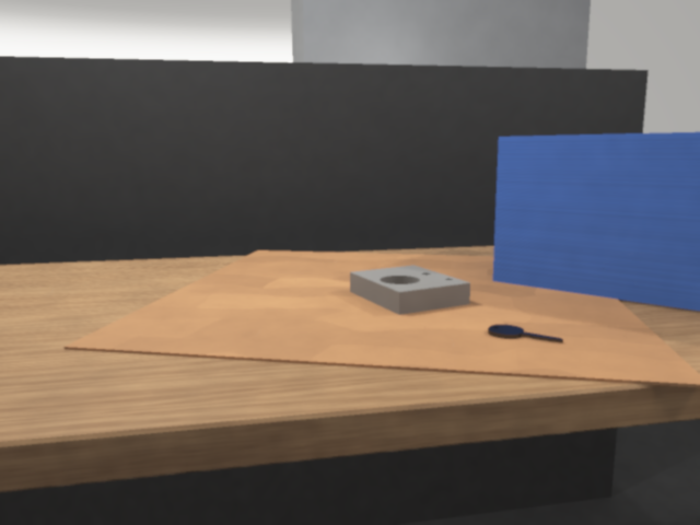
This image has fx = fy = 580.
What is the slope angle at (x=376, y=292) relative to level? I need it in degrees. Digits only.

90

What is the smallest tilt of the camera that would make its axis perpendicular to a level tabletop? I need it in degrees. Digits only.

79

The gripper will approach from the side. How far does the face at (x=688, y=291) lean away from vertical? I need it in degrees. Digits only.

0

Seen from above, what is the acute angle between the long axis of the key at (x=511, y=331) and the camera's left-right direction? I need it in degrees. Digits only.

25

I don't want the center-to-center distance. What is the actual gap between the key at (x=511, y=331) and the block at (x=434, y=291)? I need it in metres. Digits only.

0.07

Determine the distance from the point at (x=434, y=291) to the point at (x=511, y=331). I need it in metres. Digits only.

0.09

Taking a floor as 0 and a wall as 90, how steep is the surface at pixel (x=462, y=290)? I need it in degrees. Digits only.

89

